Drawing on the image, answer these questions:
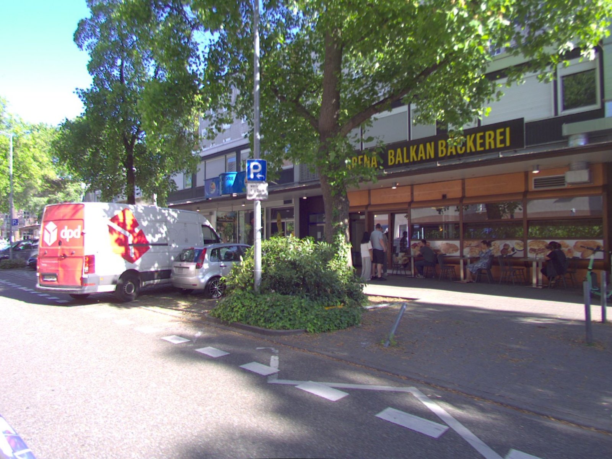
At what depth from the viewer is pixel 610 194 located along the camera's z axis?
1061 centimetres

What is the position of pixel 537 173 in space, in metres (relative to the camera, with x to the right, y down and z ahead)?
(7.03, -1.67, 11.82)

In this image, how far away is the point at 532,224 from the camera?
1390 cm

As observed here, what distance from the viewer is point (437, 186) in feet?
45.8

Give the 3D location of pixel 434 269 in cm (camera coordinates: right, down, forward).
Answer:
(459, 140, 1382)

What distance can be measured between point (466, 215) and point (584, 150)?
4370mm

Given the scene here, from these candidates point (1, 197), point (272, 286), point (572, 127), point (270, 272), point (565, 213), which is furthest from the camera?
point (1, 197)

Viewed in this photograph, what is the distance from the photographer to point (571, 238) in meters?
11.1

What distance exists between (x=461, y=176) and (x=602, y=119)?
3.84 meters

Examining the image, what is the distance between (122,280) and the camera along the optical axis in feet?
31.6

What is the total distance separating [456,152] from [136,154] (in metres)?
13.2

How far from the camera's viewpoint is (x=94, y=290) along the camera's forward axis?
8.83 meters

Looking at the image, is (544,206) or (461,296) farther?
(544,206)

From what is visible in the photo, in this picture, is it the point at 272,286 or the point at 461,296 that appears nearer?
the point at 272,286

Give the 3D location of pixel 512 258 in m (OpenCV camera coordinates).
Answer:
(6.34, 0.88, 11.96)

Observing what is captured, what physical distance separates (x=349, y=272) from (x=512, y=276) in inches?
226

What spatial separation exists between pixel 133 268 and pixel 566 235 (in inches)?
543

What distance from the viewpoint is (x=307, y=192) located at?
16.1 meters

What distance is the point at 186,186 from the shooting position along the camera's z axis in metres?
26.3

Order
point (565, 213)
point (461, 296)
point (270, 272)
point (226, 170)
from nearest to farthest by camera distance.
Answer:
point (270, 272) → point (461, 296) → point (565, 213) → point (226, 170)

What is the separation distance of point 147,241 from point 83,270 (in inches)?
77.0

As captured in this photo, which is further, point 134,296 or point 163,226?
point 163,226

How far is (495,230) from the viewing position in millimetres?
14695
